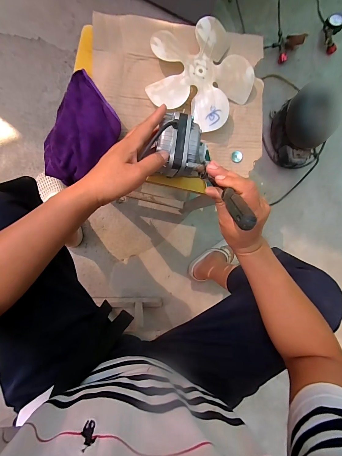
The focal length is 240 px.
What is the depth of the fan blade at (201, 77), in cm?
40.6
